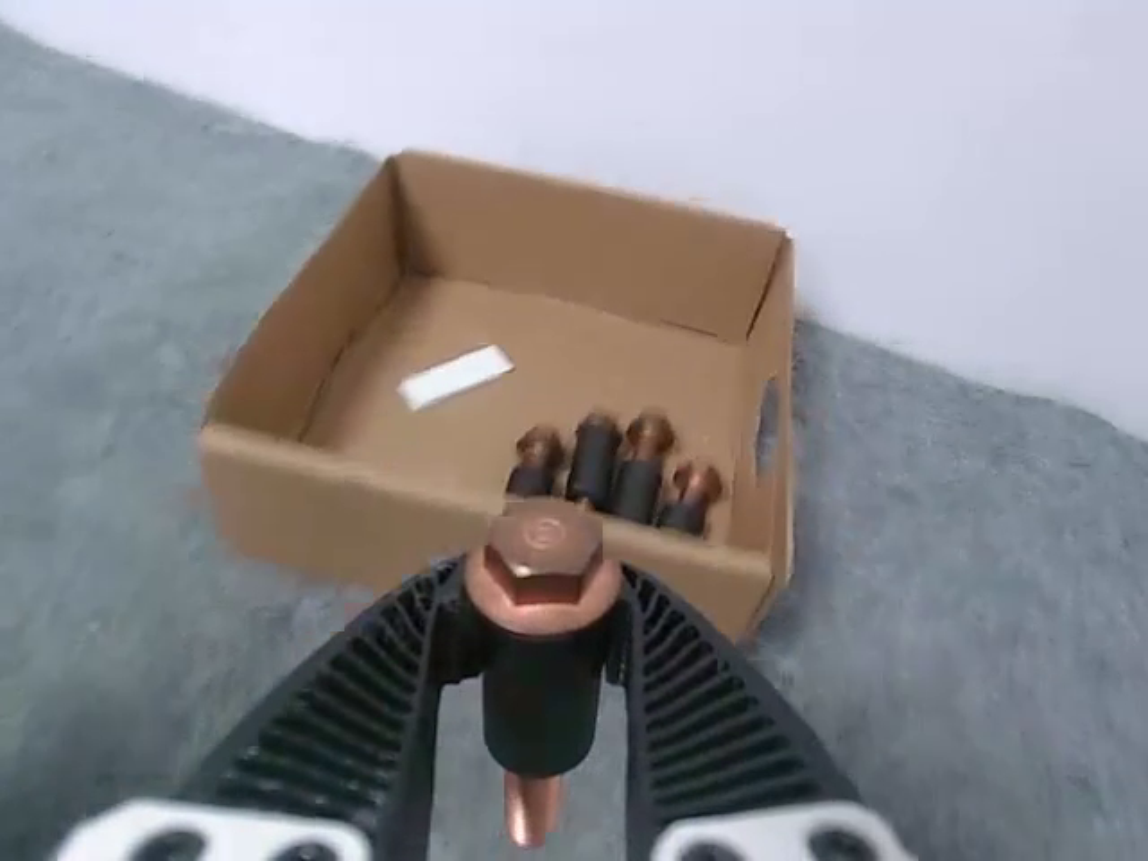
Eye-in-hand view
Considering only the image's vertical axis, the way the cardboard box at 628,304 lies from the copper bolt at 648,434 is up.
Shifting the copper bolt at 648,434 onto where the white paper slip at 479,366 is means going, along the camera's axes, 3.0 inches to the left, 1.3 inches up and 1.3 inches forward.
